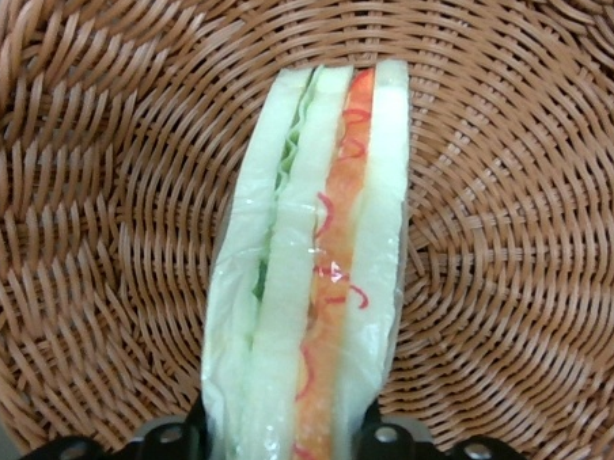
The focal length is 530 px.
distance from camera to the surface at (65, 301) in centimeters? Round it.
21 centimeters.
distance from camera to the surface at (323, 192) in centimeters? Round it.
15 centimeters.
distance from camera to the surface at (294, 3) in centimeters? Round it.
20 centimeters.
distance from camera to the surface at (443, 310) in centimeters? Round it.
21 centimeters.
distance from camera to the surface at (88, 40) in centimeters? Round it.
18 centimeters.
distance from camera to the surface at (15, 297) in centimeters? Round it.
20 centimeters.
